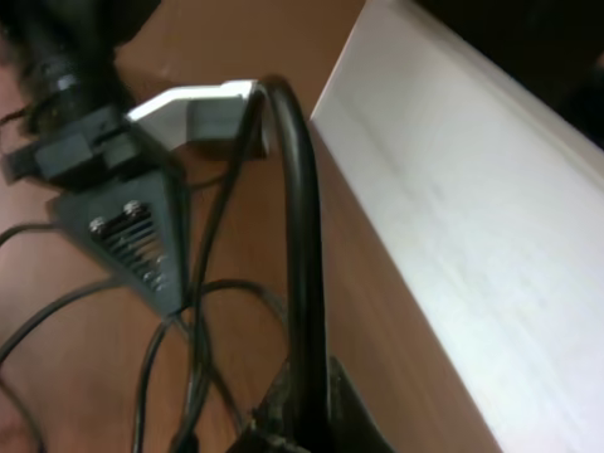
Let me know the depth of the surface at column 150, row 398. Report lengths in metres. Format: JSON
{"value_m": 0.462}
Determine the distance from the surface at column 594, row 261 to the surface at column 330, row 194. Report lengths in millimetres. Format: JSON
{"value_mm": 544}
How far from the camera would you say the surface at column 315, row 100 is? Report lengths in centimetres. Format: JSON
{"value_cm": 117.5}
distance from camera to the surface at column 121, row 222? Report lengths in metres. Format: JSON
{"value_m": 0.230}
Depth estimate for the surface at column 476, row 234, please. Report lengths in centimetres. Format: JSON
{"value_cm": 69.1}
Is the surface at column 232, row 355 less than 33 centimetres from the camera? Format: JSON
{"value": false}
